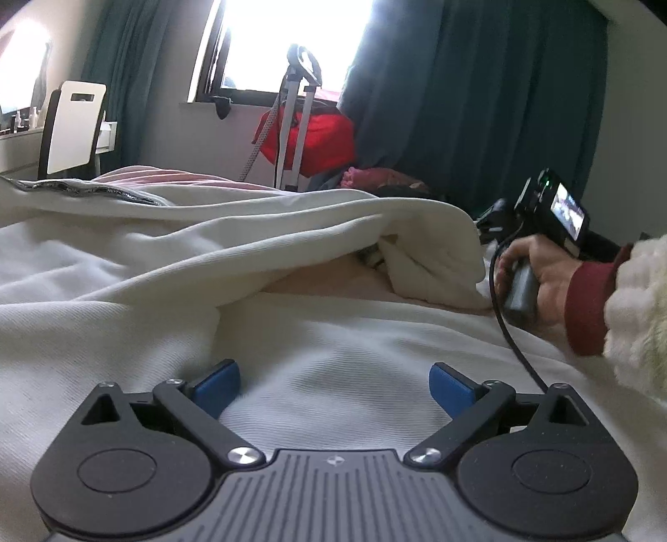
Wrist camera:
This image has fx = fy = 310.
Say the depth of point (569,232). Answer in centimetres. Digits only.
27.2
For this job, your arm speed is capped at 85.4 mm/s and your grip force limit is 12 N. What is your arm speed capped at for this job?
85.4 mm/s
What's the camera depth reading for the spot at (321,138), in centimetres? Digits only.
108.2
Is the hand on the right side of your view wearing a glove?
No, it's bare.
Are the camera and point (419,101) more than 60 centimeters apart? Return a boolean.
true
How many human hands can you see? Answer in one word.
One
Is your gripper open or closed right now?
Your gripper is open, with a wide gap between its two fingers.
